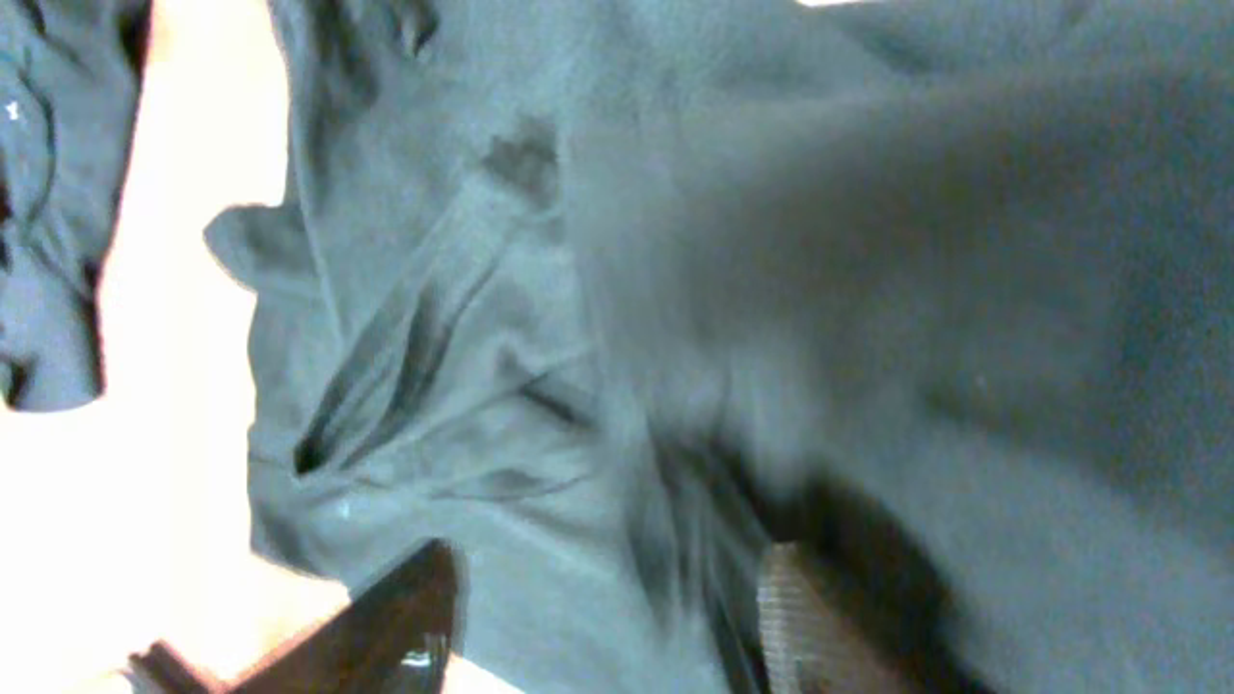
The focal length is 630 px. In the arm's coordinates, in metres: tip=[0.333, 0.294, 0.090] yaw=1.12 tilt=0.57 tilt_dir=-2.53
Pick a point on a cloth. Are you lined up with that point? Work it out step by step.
Cloth: pixel (675, 232)
Going straight down, the gripper lands at: (771, 425)
Error right in the image ~ -0.029 m
Error up in the image ~ 0.053 m
Image right, in the arm's axes = (cos(yaw), sin(yaw)) = (cos(1.12), sin(1.12)) = (0.436, 0.900)
Image up, in the arm's axes = (-sin(yaw), cos(yaw)) = (-0.900, 0.436)
Move = error right * image right + error up * image up = -0.029 * (0.436, 0.900) + 0.053 * (-0.900, 0.436) = (-0.060, -0.003) m
Target = tip + move = (0.333, 0.294) + (-0.060, -0.003) = (0.273, 0.291) m
Distance to move = sqrt((-0.060)**2 + (-0.003)**2) = 0.060 m
Lined up (within 0.02 m)? 0.060 >= 0.02, so no
